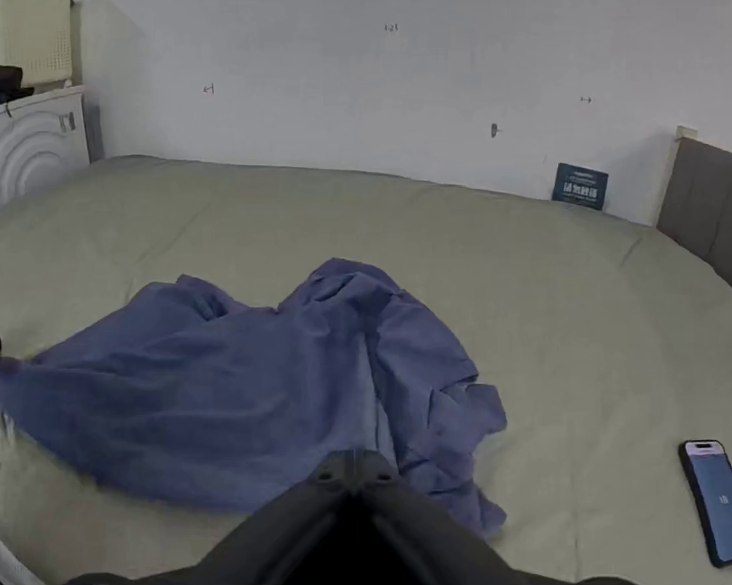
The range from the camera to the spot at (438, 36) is 915 millimeters.
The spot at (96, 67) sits 1135 millimeters from the camera.
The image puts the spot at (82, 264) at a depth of 511 millimeters.
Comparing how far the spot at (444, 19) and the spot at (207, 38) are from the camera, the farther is the spot at (207, 38).
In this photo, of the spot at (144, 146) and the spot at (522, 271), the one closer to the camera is the spot at (522, 271).
